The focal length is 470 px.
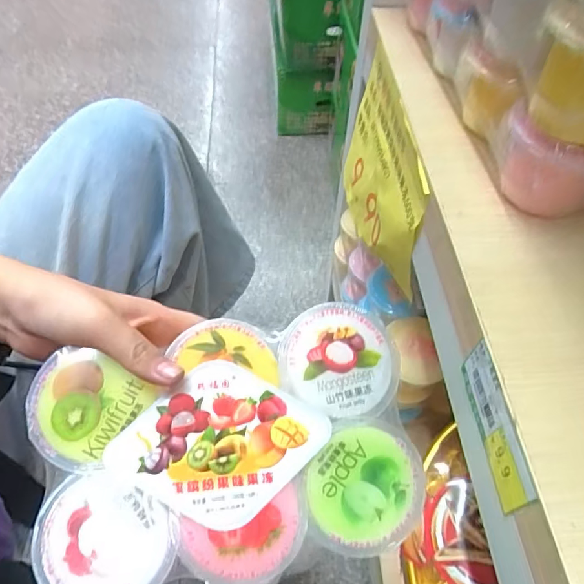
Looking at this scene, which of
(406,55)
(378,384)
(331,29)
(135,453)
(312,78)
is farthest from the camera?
(312,78)

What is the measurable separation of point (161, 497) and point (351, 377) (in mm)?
117

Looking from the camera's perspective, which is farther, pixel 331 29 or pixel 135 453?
pixel 331 29

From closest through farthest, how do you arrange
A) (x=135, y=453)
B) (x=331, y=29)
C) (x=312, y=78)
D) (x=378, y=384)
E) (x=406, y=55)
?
(x=135, y=453), (x=378, y=384), (x=406, y=55), (x=331, y=29), (x=312, y=78)

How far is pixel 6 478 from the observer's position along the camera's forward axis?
1.357 feet

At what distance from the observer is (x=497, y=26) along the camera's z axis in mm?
281

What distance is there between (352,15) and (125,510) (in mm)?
881

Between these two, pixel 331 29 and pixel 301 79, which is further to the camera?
pixel 301 79

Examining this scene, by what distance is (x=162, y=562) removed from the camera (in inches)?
9.14

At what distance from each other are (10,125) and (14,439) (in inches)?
40.89

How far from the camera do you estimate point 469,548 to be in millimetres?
411

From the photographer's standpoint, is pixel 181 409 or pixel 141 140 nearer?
pixel 181 409

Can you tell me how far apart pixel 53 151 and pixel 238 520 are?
33.9 centimetres

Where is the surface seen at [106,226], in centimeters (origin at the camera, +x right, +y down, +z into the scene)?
(-15.3, -5.4, 38.8)

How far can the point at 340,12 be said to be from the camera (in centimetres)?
91.3

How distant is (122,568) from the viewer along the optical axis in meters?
0.230

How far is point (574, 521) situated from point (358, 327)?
133 mm

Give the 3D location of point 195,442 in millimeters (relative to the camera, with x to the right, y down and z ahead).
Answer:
(-50, 79, 245)

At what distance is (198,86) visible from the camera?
4.266 feet

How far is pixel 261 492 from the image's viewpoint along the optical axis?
9.57 inches

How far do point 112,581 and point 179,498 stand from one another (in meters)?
0.048

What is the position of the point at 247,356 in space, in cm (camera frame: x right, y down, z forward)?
(-2.5, 3.6, 26.0)

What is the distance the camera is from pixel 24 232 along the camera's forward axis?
0.381 metres
